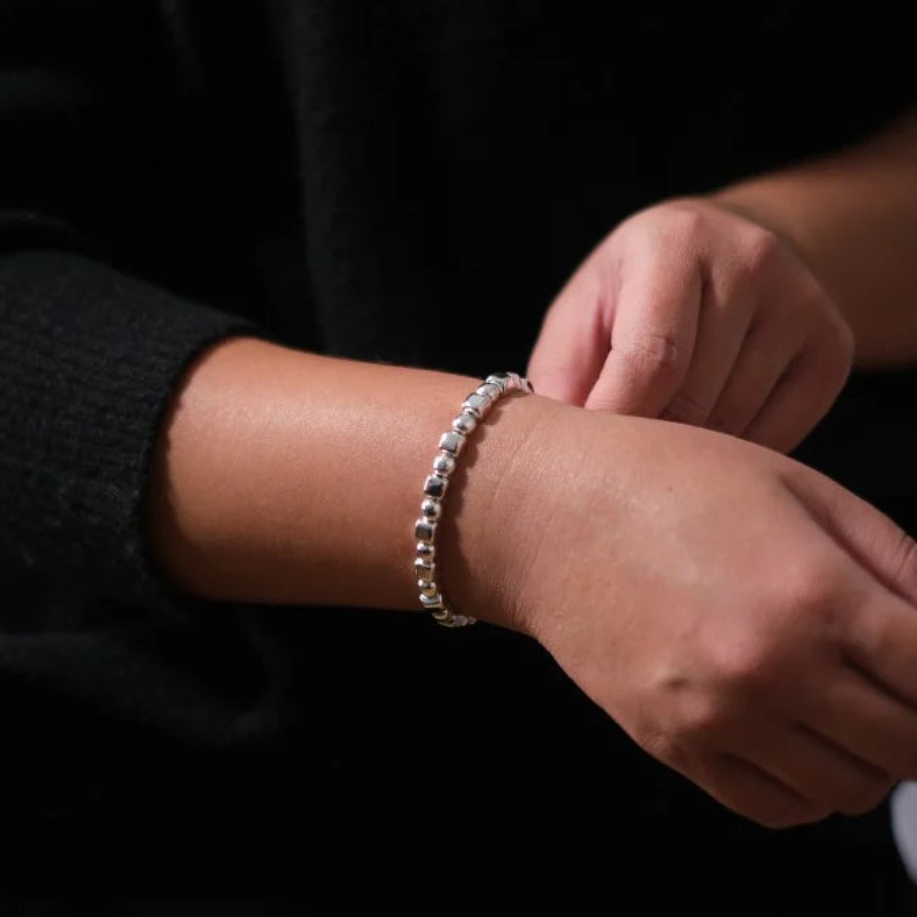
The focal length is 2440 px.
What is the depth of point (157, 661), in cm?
69.6
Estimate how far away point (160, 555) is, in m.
0.638
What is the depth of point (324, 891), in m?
0.689
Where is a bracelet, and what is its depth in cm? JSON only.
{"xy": [439, 491], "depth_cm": 58.2}
